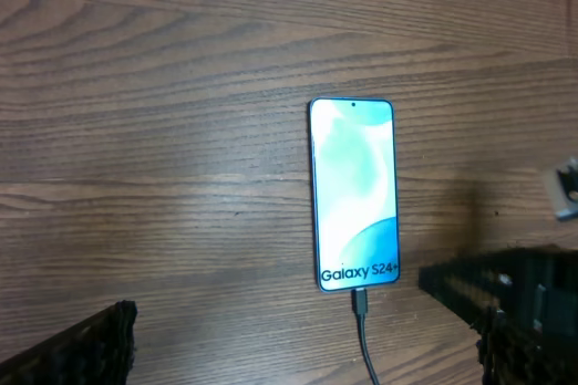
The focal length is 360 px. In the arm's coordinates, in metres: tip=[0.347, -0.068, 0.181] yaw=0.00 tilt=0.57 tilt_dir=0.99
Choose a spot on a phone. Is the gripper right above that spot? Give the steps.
Phone: pixel (352, 148)
Where the gripper would land: (229, 246)
Error right in the image ≈ 0.097 m
Error up in the image ≈ 0.078 m
Image right, in the arm's axes = (cos(yaw), sin(yaw)) = (cos(0.00), sin(0.00)) = (1.000, 0.000)
Image up, in the arm's axes = (-sin(yaw), cos(yaw)) = (0.000, 1.000)
Move = error right * image right + error up * image up = 0.097 * (1.000, 0.000) + 0.078 * (0.000, 1.000) = (0.097, 0.078) m
Target = tip + move = (0.347, -0.068) + (0.097, 0.078) = (0.444, 0.010) m
Length of the move = sqrt(0.097^2 + 0.078^2) = 0.124 m
Lined up (within 0.02 m)? 0.124 >= 0.02, so no
